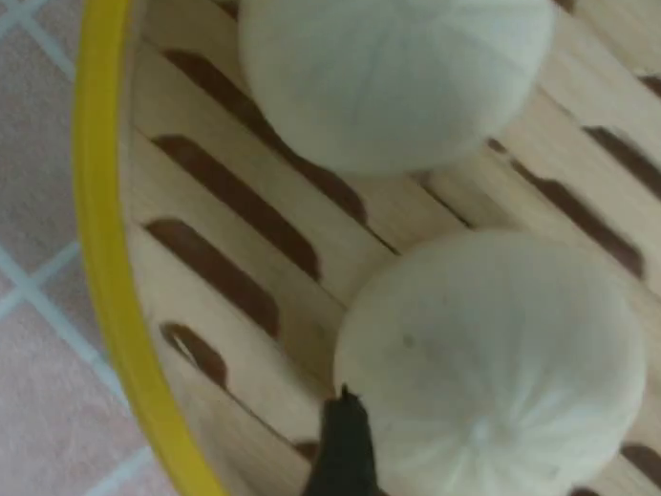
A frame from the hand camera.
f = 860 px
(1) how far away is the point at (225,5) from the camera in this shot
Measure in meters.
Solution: 0.163 meters.
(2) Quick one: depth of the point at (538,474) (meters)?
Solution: 0.148 meters.
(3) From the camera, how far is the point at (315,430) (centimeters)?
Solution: 17.0 centimeters.
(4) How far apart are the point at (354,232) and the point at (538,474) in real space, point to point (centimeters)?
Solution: 5.4 centimeters.
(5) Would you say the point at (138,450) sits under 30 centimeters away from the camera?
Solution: Yes.
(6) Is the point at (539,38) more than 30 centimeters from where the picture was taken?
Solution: No.
